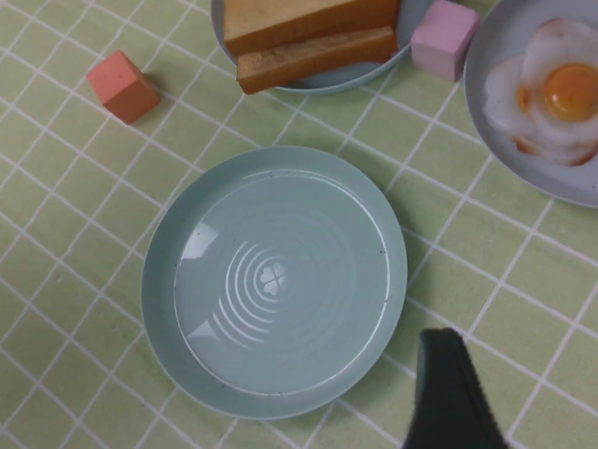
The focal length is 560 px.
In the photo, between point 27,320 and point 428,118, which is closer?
point 428,118

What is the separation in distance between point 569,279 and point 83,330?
1.114ft

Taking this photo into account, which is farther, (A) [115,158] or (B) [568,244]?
(A) [115,158]

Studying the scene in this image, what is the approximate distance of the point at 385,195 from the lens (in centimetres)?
39.4

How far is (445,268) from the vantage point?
1.203 ft

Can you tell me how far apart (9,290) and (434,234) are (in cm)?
33.2

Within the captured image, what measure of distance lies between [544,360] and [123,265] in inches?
11.90

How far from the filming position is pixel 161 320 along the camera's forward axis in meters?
0.40

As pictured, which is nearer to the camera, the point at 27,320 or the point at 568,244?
the point at 568,244

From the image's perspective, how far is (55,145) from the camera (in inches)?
19.33

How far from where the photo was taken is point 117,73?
1.480ft

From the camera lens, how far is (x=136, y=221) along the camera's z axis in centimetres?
44.4

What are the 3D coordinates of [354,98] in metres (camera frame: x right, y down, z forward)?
(0.042, -0.095, 0.426)

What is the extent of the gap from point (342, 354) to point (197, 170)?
18.4 cm

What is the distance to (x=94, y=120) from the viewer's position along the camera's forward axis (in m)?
0.49

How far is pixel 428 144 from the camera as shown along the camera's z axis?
398 millimetres

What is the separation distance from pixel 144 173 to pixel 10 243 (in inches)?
4.91

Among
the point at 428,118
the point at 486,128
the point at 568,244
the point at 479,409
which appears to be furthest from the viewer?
the point at 428,118

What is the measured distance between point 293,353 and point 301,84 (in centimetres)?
20.1

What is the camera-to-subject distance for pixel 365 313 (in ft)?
1.21

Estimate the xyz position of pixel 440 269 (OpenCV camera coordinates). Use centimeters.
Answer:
(9.3, 3.0, 36.7)

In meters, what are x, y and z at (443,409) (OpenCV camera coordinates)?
(0.022, 0.028, 0.085)

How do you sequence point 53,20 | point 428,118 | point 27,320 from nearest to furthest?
point 428,118 → point 27,320 → point 53,20
